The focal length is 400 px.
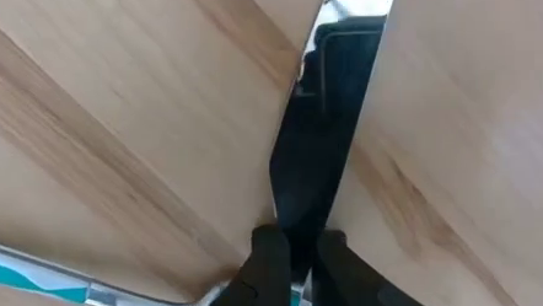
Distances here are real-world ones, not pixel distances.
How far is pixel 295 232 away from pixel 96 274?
0.177 ft

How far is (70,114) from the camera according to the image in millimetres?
90

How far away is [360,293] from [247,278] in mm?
21

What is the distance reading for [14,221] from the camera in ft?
0.318

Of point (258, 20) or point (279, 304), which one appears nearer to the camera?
point (279, 304)

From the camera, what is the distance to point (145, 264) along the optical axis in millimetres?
101

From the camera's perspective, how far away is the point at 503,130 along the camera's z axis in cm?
9.6

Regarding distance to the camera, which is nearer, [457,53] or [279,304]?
[279,304]

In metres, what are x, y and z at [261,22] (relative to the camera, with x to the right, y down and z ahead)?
(-0.002, -0.028, 0.087)

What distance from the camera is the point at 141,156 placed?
94 millimetres

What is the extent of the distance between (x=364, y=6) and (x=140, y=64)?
0.050 metres

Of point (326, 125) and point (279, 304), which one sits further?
point (326, 125)

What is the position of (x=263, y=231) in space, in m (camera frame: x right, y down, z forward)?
(-0.002, 0.020, 0.097)

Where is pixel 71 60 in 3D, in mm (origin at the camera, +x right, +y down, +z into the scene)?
(-44, -20, 87)

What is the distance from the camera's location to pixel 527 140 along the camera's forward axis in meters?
0.097

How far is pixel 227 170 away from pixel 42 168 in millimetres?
45

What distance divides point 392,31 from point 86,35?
66mm

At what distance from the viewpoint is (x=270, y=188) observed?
0.097m

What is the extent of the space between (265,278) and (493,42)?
0.071 m

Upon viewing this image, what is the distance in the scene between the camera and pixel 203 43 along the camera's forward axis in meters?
0.087

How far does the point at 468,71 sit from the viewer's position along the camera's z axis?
0.091m
